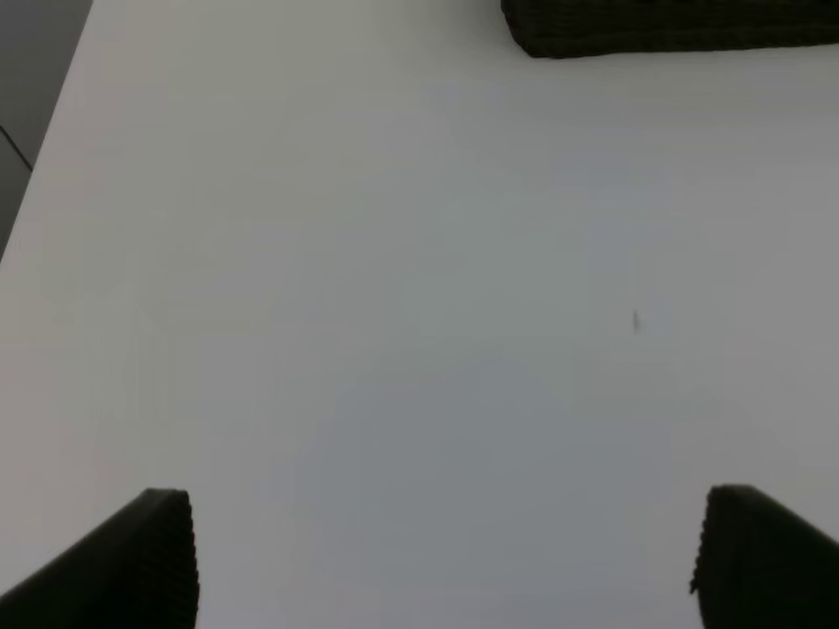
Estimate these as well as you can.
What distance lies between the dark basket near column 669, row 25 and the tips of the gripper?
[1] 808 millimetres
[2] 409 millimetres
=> 2
